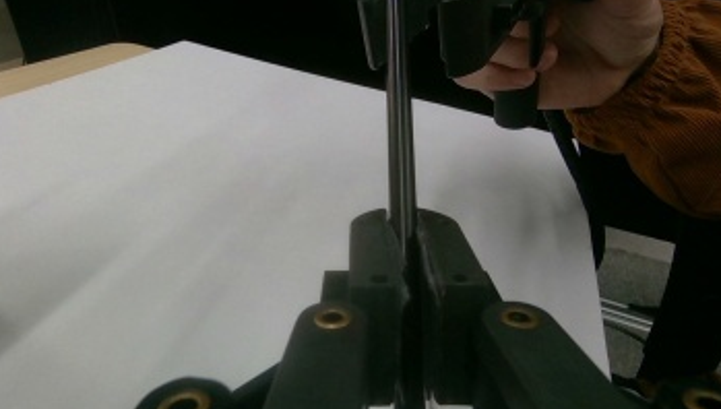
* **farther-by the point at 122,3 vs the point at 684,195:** 93.5 cm
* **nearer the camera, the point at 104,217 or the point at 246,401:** the point at 246,401
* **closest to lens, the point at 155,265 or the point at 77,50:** the point at 155,265
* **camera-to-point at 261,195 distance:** 32.0 cm
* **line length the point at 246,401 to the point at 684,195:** 34.0 cm
